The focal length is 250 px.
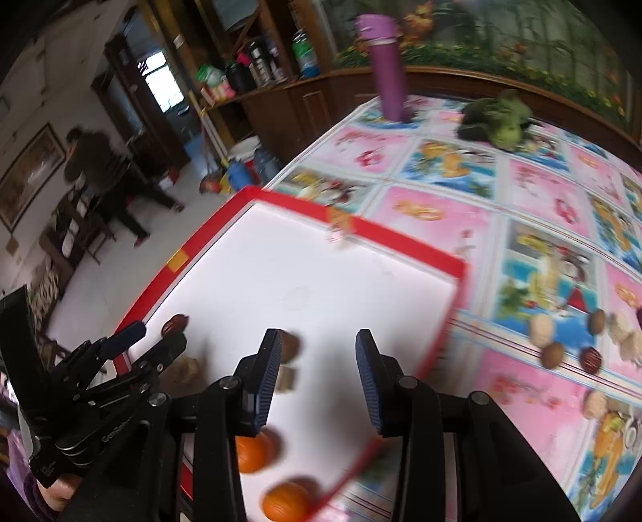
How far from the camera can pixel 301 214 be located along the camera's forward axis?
0.26 m

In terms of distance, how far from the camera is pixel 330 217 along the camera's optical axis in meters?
0.23

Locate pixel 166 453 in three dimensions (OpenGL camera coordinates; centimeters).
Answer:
(-4.1, -4.9, -4.3)

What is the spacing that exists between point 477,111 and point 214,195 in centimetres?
213.4

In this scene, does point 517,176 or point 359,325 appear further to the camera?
point 517,176

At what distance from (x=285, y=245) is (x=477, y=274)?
18.3 cm

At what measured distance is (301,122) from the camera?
1252 millimetres

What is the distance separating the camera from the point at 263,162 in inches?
57.05

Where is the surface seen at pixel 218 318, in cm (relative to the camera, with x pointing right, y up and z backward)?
(-9.1, -4.3, -21.1)

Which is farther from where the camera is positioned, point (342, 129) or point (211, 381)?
point (342, 129)

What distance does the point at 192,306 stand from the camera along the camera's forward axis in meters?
0.23

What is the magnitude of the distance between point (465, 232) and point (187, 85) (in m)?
2.25

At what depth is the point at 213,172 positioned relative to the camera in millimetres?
2027

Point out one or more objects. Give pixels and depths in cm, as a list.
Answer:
- cloth (441, 208): 23.1 cm
- date (175, 325): 20.4 cm

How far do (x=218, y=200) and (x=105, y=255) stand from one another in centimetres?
179.0

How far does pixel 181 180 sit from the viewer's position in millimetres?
2606

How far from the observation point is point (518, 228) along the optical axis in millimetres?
189

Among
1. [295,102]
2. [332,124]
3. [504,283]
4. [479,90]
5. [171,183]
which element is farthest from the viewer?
[171,183]
